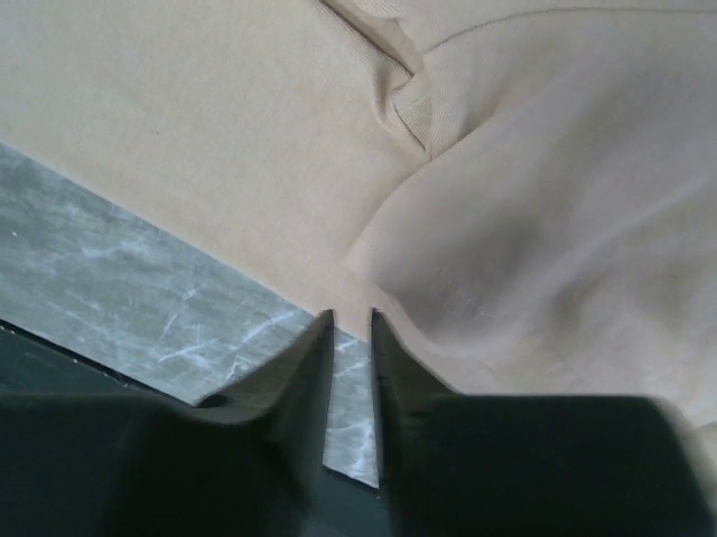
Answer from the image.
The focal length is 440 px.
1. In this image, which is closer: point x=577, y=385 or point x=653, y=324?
point x=653, y=324
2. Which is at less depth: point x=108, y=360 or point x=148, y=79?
point x=148, y=79
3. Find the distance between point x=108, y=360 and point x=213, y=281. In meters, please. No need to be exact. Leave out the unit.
0.12
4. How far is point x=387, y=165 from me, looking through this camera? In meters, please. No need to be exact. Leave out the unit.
0.16
